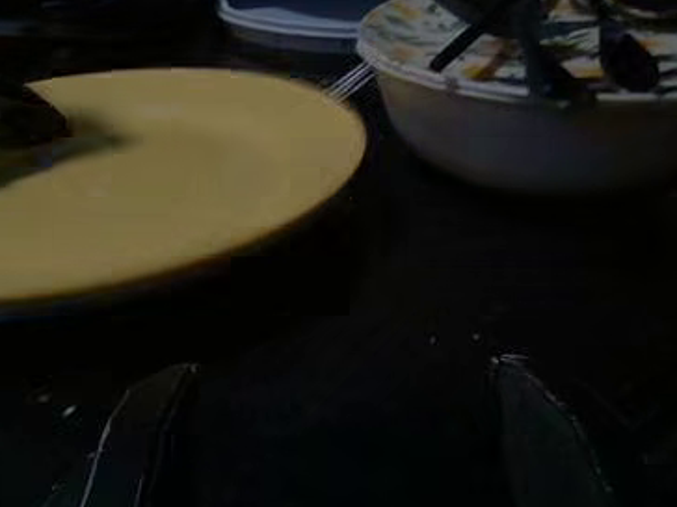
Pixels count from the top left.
Length of the straight line joining the plate at (67, 184) and the point at (534, 182)? Tell me briefly. Answer: It's about 17.3 centimetres.
How far off is the point at (144, 431) from the point at (56, 385)? Tell me briefly. Answer: roughly 12.0 centimetres
Camera-to-plate at (67, 184) range? Tell me briefly. Answer: The depth is 28.0 centimetres.
How far is the point at (560, 299) from me, looking through this camera? Tell me briefly. Answer: 23.5 centimetres, roughly.
From the camera, how far is the point at (56, 385)? Tell me briefly. Answer: Depth: 19.0 centimetres.
If I drew a straight line from the point at (192, 121) to the point at (668, 156), how long would it be? Tell me briefly. Answer: Looks like 19.3 centimetres.
Out of the point at (534, 182) and the point at (192, 121), which one is the farther away? Tell me briefly. Answer: The point at (192, 121) lies farther out.
distance camera the point at (668, 156)
Tell me briefly. Answer: It's 27.3 centimetres away.
